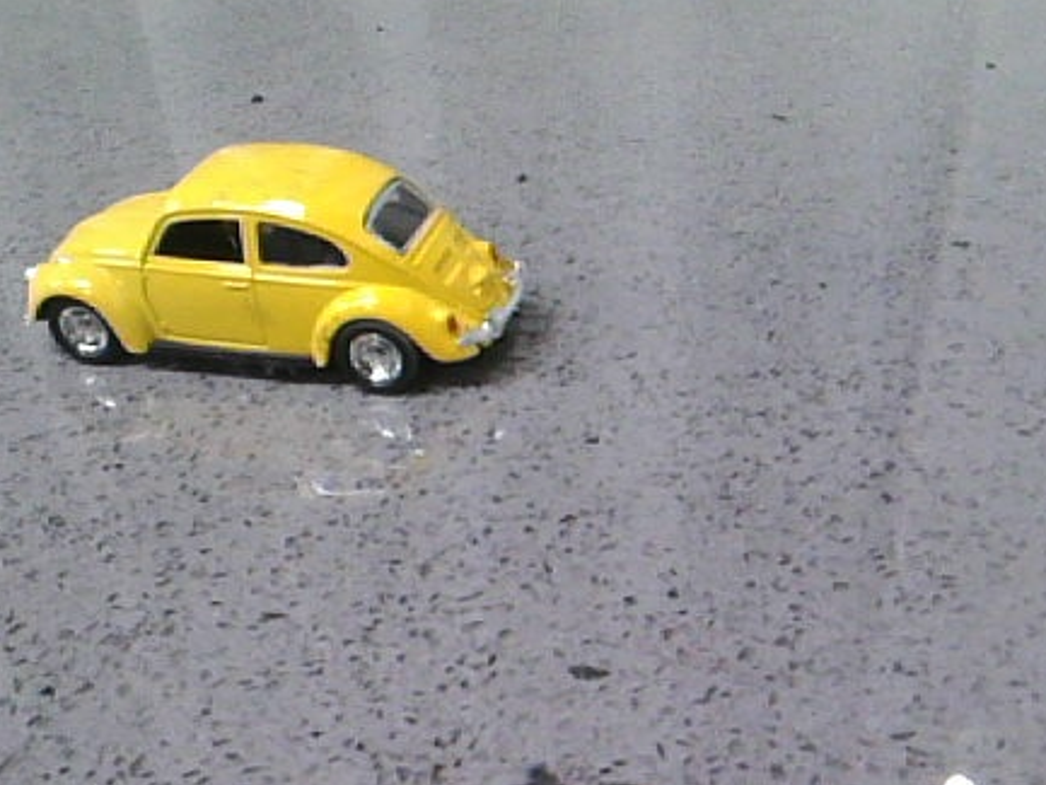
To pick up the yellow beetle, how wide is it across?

about 1.9 inches

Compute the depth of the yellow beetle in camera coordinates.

about 9.8 inches

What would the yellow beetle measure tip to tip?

about 4.0 inches

